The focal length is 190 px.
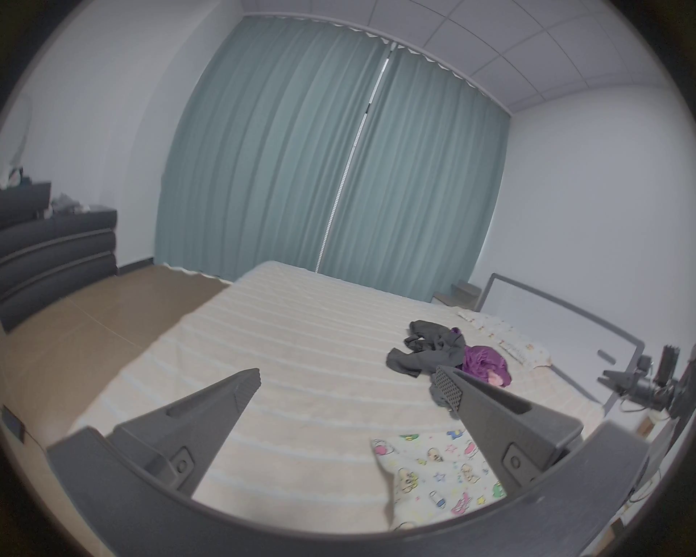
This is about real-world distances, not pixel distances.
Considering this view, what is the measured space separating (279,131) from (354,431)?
190.0 cm

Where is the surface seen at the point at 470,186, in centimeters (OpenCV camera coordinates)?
(124.9, -93.4, 157.8)

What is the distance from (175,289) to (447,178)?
260.1 cm

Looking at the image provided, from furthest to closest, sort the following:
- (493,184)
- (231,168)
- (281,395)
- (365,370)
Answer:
1. (493,184)
2. (231,168)
3. (365,370)
4. (281,395)

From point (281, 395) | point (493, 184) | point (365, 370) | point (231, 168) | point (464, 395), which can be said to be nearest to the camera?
point (464, 395)

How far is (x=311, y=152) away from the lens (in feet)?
4.439

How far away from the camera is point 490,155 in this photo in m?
1.483

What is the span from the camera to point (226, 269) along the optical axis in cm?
160.7

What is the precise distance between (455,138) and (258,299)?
2149mm

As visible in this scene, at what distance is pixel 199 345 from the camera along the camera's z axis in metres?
0.392

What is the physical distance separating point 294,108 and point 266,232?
1106 millimetres

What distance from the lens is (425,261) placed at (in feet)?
5.795

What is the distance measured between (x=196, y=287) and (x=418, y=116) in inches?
99.42

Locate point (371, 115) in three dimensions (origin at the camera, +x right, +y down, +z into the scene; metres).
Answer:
(0.206, -1.404, 1.295)

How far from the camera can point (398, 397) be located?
1.457 ft

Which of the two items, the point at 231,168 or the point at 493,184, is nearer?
the point at 231,168

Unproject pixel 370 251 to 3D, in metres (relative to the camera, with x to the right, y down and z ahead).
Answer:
(0.207, -0.242, 1.655)

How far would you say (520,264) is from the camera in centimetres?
128.3

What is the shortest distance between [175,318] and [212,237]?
0.843 metres

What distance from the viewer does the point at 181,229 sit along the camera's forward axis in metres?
1.409

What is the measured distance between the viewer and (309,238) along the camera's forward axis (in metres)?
1.559

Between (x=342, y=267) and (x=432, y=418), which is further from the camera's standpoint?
(x=342, y=267)

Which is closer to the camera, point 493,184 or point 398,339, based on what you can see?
point 398,339
